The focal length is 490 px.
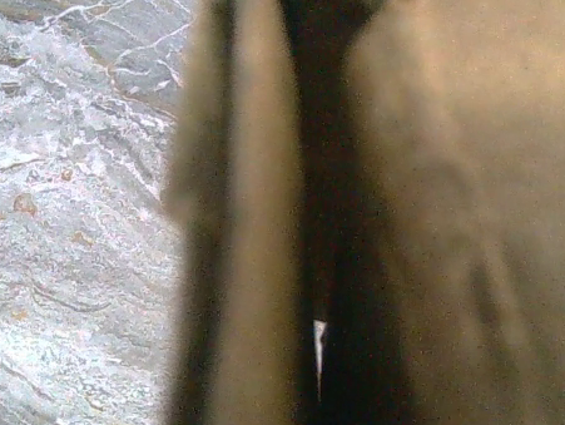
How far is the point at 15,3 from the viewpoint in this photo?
38.6 centimetres

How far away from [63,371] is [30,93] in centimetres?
19.9

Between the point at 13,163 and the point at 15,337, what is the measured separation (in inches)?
4.68

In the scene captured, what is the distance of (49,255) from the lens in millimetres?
342

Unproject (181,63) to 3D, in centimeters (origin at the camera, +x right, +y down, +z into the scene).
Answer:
(-8.3, -12.3, 41.9)

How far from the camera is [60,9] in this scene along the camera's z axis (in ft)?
1.300

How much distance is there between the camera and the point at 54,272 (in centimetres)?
33.9

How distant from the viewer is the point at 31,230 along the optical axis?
1.125 feet

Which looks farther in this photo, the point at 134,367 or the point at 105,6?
the point at 105,6

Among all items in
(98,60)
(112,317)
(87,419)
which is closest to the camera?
(87,419)

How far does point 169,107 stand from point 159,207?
8.5cm

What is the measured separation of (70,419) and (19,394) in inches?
1.38

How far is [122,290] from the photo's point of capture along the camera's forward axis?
0.351 m

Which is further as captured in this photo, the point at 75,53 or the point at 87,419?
the point at 75,53

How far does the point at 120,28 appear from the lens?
40.9cm

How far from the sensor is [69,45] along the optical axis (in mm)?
390

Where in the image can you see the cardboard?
(507, 255)

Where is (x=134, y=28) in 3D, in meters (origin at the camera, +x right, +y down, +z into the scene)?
(-0.119, -0.149, 0.413)
